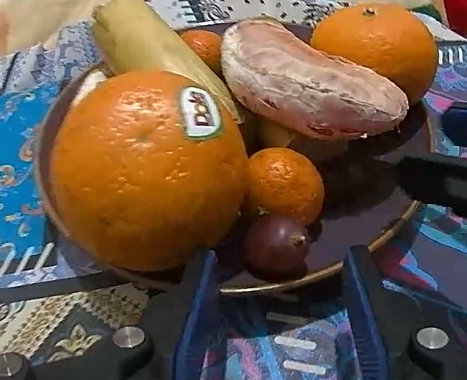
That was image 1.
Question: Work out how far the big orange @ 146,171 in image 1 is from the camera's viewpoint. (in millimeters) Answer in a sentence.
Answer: In camera coordinates, the big orange @ 146,171 in image 1 has a depth of 115 millimeters.

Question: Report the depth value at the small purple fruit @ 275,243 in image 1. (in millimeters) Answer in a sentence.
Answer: Relative to the camera, the small purple fruit @ 275,243 in image 1 sits at a depth of 134 millimeters.

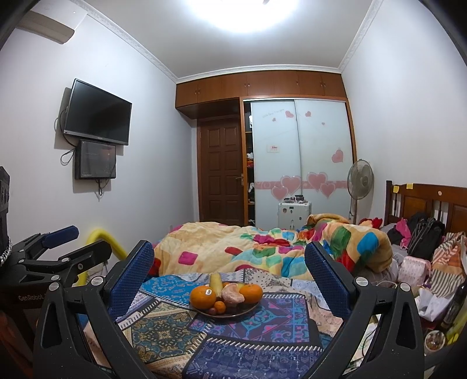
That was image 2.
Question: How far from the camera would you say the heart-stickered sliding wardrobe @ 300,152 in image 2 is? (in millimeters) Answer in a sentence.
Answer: The heart-stickered sliding wardrobe @ 300,152 in image 2 is at a depth of 2157 millimeters.

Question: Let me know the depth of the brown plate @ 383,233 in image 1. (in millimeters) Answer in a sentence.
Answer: In camera coordinates, the brown plate @ 383,233 in image 1 has a depth of 147 millimeters.

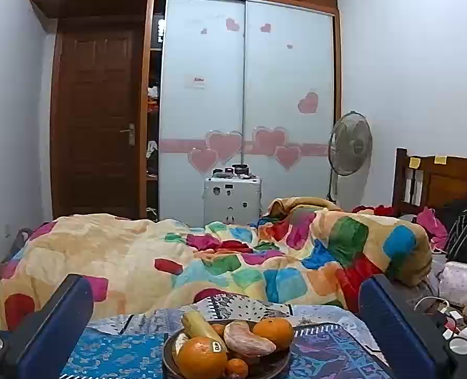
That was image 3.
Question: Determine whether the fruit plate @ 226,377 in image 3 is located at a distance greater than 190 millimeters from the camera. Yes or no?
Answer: Yes.

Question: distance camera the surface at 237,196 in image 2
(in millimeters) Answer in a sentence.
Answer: From the lens, the surface at 237,196 in image 2 is about 2970 millimeters away.

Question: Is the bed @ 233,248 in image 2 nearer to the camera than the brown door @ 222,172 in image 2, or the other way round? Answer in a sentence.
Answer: Of the brown door @ 222,172 in image 2 and the bed @ 233,248 in image 2, the shallower in depth is the bed.

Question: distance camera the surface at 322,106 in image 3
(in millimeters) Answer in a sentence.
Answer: Measured from the camera, the surface at 322,106 in image 3 is 2467 millimeters away.

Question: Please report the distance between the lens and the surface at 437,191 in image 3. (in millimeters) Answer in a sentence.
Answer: From the lens, the surface at 437,191 in image 3 is about 1480 millimeters away.

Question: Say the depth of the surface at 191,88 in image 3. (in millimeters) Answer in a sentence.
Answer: From the lens, the surface at 191,88 in image 3 is about 2254 millimeters away.

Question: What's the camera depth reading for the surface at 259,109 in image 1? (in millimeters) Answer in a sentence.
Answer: The depth at the surface at 259,109 in image 1 is 160 millimeters.

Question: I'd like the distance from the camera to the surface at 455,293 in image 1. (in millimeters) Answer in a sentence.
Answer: Relative to the camera, the surface at 455,293 in image 1 sits at a depth of 150 millimeters.

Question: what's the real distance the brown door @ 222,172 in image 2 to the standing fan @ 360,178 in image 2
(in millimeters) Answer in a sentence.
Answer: The standing fan @ 360,178 in image 2 lies at a distance from the brown door @ 222,172 in image 2 of about 2134 millimeters.

